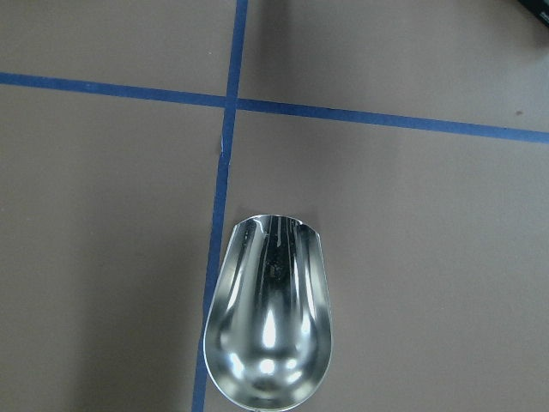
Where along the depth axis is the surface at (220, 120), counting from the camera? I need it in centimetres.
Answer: 34.4 centimetres
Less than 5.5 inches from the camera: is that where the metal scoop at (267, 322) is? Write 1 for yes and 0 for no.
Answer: 0
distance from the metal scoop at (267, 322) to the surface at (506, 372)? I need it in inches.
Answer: 8.5 inches
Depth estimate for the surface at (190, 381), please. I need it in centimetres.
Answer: 33.3 centimetres
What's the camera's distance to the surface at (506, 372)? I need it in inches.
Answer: 13.6 inches
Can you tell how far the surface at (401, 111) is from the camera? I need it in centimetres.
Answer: 35.1 centimetres
